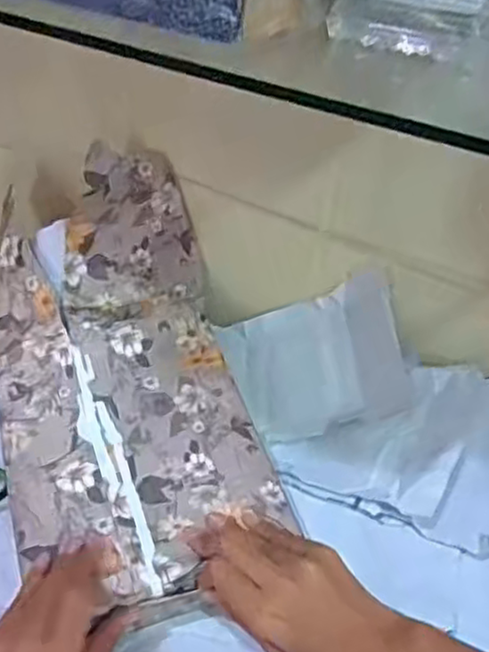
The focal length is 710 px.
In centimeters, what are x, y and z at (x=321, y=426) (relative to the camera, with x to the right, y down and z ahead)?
(6.3, 8.3, 58.8)

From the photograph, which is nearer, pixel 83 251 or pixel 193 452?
pixel 193 452

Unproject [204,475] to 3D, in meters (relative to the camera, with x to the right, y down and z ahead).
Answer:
(-0.029, 0.107, 0.503)

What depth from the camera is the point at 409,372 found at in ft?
1.910

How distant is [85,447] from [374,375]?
0.241 meters

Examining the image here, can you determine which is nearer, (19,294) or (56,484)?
(56,484)

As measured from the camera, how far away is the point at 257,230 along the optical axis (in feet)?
2.021

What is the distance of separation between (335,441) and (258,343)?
117 millimetres

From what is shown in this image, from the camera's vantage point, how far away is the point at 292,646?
413 mm

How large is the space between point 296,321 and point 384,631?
0.281 m

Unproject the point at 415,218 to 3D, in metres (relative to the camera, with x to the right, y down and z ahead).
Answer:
(0.129, -0.081, 0.545)

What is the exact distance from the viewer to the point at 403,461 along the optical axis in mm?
549

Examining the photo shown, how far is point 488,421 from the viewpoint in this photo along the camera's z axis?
545 millimetres

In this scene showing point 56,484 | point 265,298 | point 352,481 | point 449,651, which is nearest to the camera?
point 449,651

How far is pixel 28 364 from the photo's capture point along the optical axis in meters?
0.551

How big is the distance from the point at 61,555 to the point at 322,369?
10.42 inches

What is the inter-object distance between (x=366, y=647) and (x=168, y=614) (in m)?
0.137

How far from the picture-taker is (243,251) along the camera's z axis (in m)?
0.628

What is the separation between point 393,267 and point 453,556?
0.221 meters

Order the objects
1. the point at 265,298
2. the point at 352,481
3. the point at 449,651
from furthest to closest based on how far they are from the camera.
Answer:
the point at 265,298
the point at 352,481
the point at 449,651

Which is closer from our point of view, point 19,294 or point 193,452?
point 193,452

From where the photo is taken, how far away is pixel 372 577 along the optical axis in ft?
1.708

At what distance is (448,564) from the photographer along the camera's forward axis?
0.506 meters
